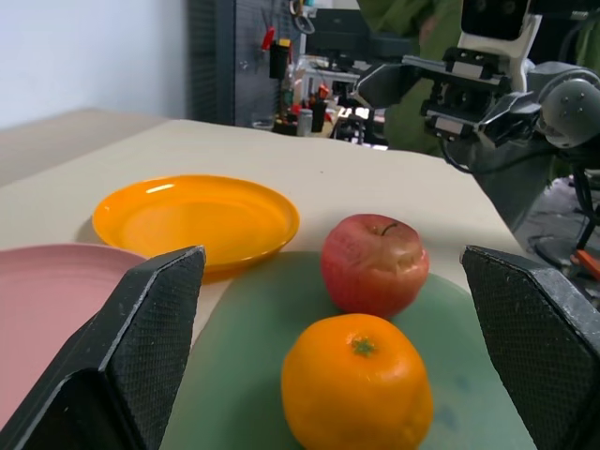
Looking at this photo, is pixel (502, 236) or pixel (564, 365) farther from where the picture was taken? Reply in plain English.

Measured from the camera, the farther of pixel (502, 236) and pixel (564, 365) is pixel (502, 236).

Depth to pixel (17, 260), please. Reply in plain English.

The range from the camera to pixel (17, 260) is 0.275 meters.

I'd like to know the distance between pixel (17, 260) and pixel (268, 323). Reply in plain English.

Pixel (17, 260) and pixel (268, 323) sit about 0.195 meters from each other.

